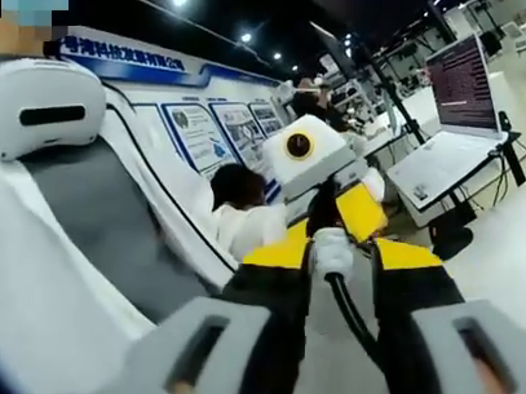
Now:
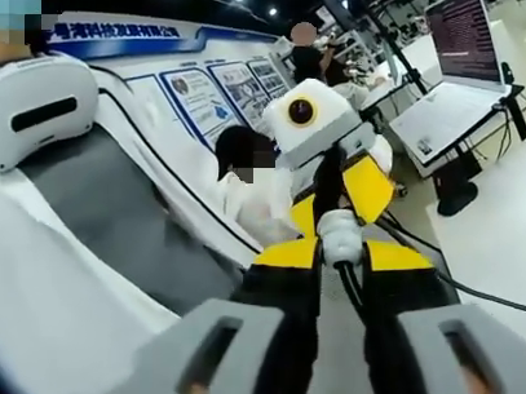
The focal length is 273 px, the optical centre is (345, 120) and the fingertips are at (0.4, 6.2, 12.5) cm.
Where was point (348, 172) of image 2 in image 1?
[341, 198]
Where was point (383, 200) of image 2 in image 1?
[375, 225]
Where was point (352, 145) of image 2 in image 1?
[346, 176]
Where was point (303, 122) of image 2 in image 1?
[300, 155]
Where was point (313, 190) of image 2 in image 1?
[307, 215]
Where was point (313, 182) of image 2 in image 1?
[307, 210]
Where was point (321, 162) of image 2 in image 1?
[315, 193]
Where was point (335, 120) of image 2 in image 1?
[331, 154]
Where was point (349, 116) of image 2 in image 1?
[345, 151]
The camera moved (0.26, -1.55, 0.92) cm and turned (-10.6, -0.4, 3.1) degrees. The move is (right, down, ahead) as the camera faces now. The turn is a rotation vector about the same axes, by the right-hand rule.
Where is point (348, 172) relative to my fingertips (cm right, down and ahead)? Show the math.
In image 1: (341, 198)
Lens distortion: small
With the camera's turn undone = (341, 198) rotated by (10.6, 0.4, -3.1) degrees = (346, 146)
Shift in y = 146 - 172 = -26 px
Pixels from centre = 146 - 120 = 26 px
Depth = (focal length × move down - pixels from centre × move ahead) / shift = (273 × (-1.55) - 26 × 0.92) / (-26) = (-423.15 - 23.92) / (-26) = -447.07 / (-26) = 17.2 cm
Right of the camera = (x - centre x) × depth / focal length = (348 - 345) × 17.2 / 273 = 0.2 cm
Down from the camera = (y - centre y) × depth / focal length = (172 - 120) × 17.2 / 273 = 3.3 cm
From the fingertips = (right, down, depth) - fingertips = (0.2, 3.3, 17.2) - (0.4, 6.2, 12.5) = (-0.2, -2.9, 4.7) cm
Between the fingers? no
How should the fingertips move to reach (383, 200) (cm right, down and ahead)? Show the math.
In image 1: (375, 225)
Lens distortion: small
With the camera's turn undone = (375, 225) rotated by (10.6, 0.4, -3.1) degrees = (379, 169)
Shift in y = 169 - 200 = -31 px
Pixels from centre = 169 - 120 = 49 px
Depth = (focal length × move down - pixels from centre × move ahead) / shift = (273 × (-1.55) - 49 × 0.92) / (-31) = (-423.15 - 45.08) / (-31) = -468.23 / (-31) = 15.1 cm
Right of the camera ≈ 2.2 cm
Down from the camera ≈ 4.6 cm
From the fingertips = (right, down, depth) - fingertips = (2.2, 4.6, 15.1) - (0.4, 6.2, 12.5) = (1.8, -1.6, 2.6) cm
Between the fingers? no
